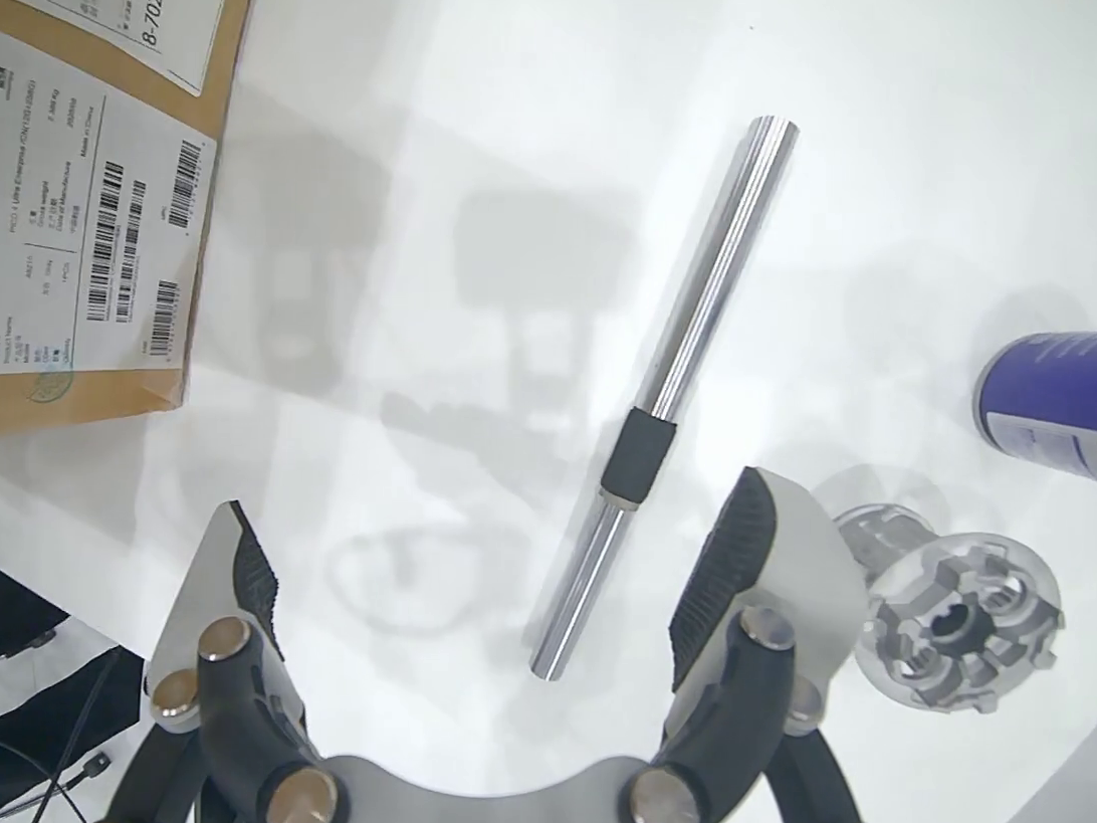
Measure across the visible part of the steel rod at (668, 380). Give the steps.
Actual span ≈ 23.0 cm
Edges: (544, 679), (778, 118)
Apparent span = √((778 − 544)² + (679 − 118)²) = 608 px
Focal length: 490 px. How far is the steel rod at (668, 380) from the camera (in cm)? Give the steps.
Depth = focal length × actual span ÷ apparent span = 490 × 23.0 ÷ 608 = 18.5 cm
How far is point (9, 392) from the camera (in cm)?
16.2
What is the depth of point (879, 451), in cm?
17.4
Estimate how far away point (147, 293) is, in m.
0.199
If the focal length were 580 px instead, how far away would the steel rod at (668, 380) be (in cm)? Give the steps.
Depth = focal length × actual span ÷ apparent span = 580 × 23.0 ÷ 608 = 21.9 cm
